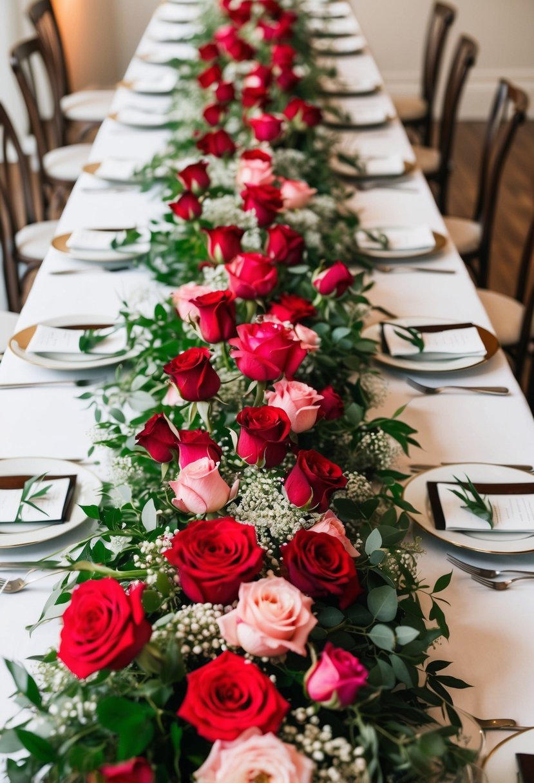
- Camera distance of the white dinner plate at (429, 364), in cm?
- 239.1cm
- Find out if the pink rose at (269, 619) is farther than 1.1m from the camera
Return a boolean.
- true
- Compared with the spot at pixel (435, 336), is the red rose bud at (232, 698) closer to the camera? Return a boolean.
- true
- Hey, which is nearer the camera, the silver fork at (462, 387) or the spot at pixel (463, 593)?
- the spot at pixel (463, 593)
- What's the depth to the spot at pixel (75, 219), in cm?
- 303.7cm
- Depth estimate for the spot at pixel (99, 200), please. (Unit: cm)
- 316.1cm
